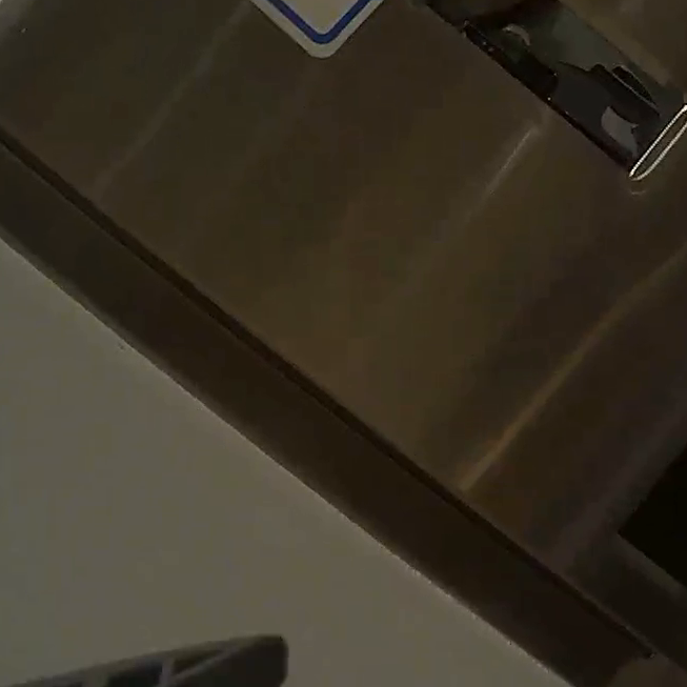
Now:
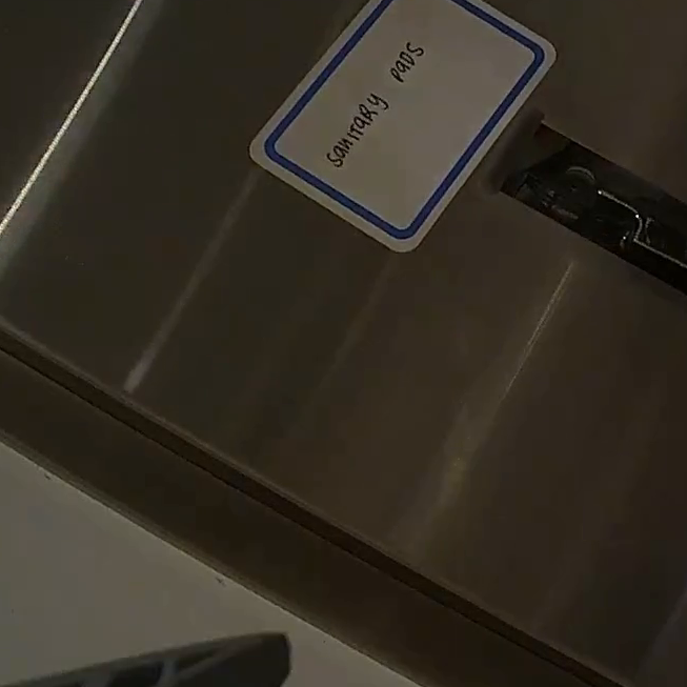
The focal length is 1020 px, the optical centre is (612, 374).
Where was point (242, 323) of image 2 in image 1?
[190, 132]
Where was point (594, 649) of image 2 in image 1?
[455, 471]
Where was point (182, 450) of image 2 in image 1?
[119, 236]
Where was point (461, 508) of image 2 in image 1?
[358, 329]
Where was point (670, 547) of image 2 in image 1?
[539, 397]
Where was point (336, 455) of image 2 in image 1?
[255, 262]
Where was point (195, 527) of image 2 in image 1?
[120, 305]
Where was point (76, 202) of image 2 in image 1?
out of view
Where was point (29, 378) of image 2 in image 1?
out of view
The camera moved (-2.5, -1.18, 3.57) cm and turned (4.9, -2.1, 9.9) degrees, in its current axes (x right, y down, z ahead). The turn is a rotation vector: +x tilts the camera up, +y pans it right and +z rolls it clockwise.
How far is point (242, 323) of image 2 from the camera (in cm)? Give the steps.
Match in image 1: (190, 132)
Lens distortion: too large to triangulate
Depth ≈ 29.7 cm
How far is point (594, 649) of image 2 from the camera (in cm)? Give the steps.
Match in image 1: (455, 471)
Lens distortion: small
With the camera's turn undone = (455, 471) rotated by (-4.9, 2.1, -9.9) degrees = (518, 582)
Parallax in x = 518 - 594 = -76 px
Pixels from centre = 518 - 612 = -94 px
Depth = (focal length × move right - pixels from centre × move ahead) / parallax = (1020 × (-2.5) - (-94) × 3.57) / (-76) = (-2550 - (-335.58)) / (-76) = -2214.42 / (-76) = 29.1 cm
